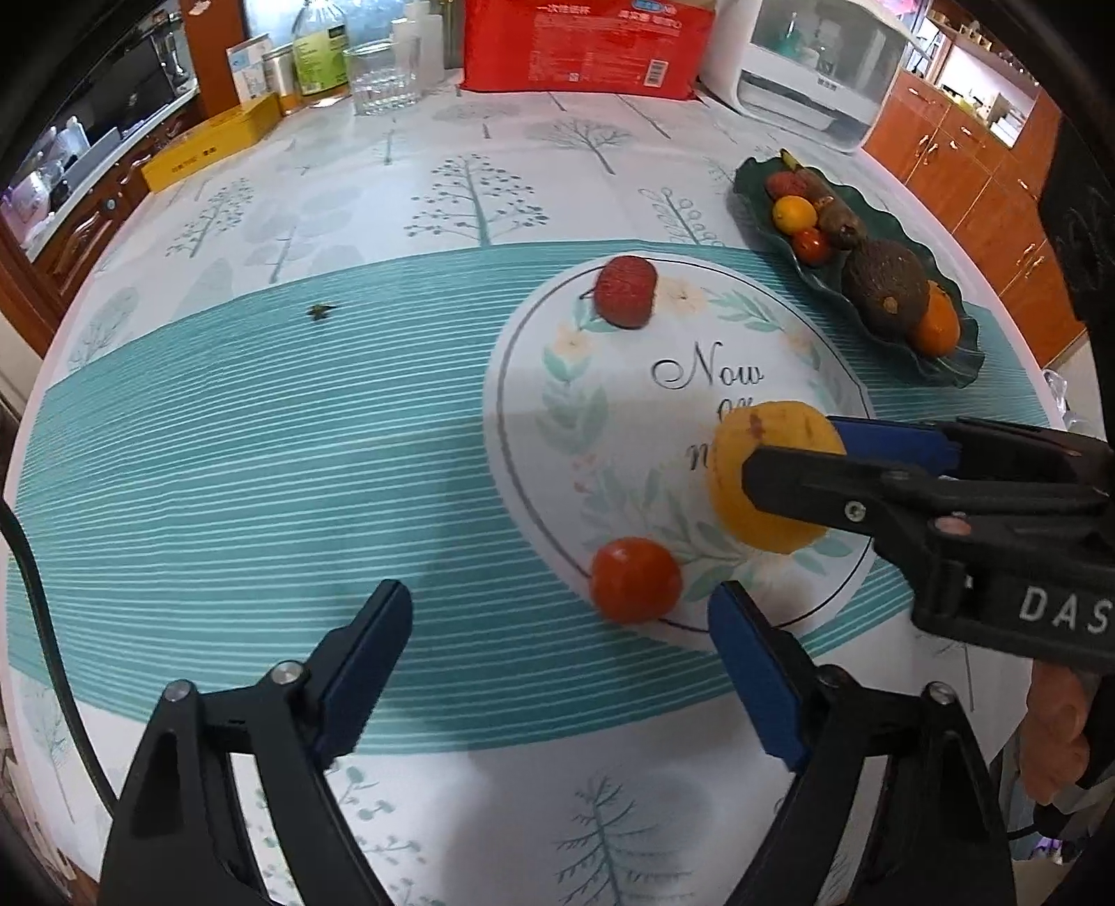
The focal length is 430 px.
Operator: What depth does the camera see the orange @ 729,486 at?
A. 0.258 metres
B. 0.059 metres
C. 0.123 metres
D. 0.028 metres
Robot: C. 0.123 metres
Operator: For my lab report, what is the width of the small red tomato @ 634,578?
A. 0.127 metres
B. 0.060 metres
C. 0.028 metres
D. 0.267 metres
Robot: C. 0.028 metres
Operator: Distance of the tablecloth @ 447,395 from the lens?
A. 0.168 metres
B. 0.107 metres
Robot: A. 0.168 metres
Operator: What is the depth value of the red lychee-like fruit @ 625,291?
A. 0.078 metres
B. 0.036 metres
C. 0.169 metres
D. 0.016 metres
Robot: C. 0.169 metres
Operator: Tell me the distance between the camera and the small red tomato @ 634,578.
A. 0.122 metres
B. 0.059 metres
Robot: A. 0.122 metres
